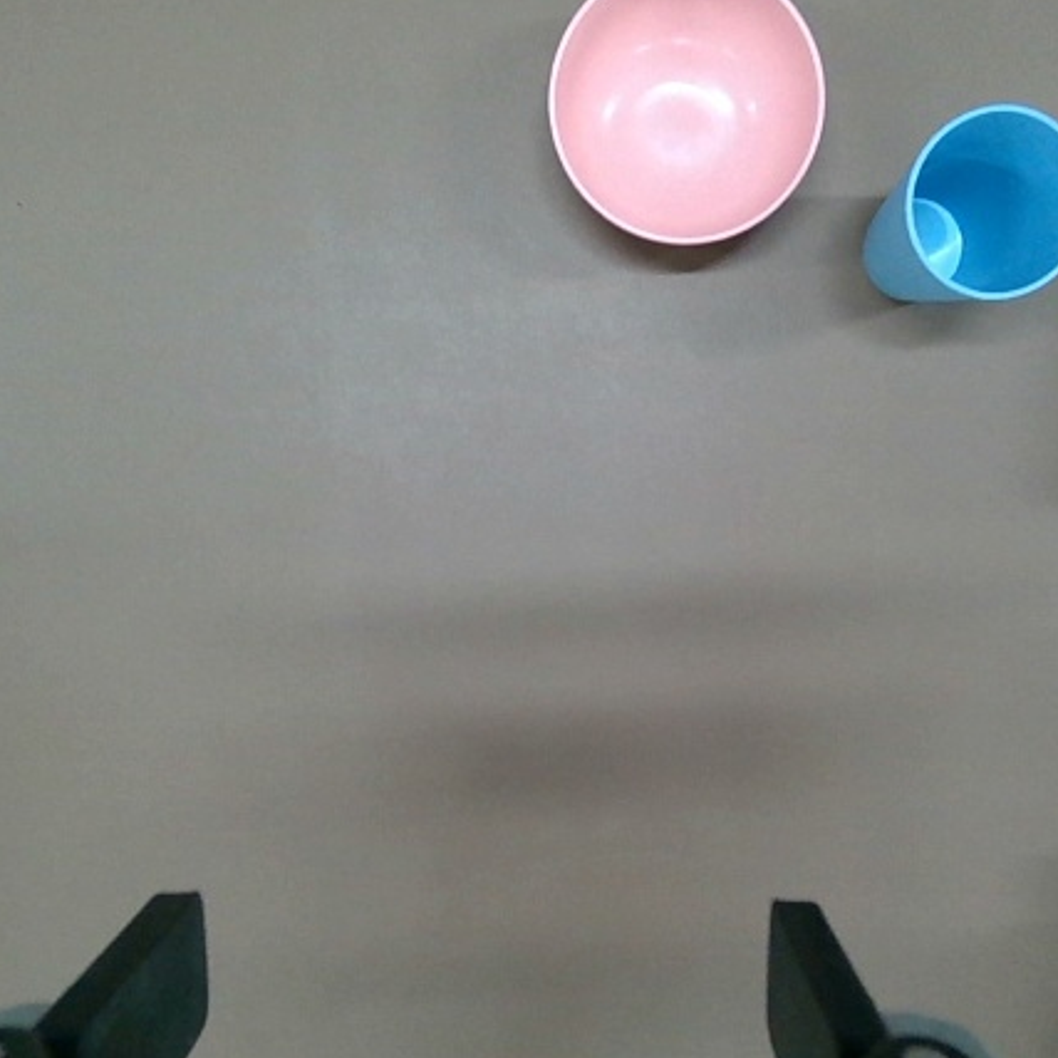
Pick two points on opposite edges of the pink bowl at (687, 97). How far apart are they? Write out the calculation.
Physical span: about 13.5 cm
Edges: (551, 109), (823, 109)
Apparent span = 823 - 551 = 272 px
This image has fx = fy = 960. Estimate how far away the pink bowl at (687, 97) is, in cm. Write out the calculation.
Depth = focal length * physical span / apparent span = 960 * 13.5 / 272 = 47.6 cm
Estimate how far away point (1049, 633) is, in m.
0.55
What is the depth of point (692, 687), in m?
0.56
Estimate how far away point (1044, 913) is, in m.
0.58
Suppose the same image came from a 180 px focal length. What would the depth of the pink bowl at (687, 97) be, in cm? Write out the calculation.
Depth = focal length * physical span / apparent span = 180 * 13.5 / 272 = 8.9 cm
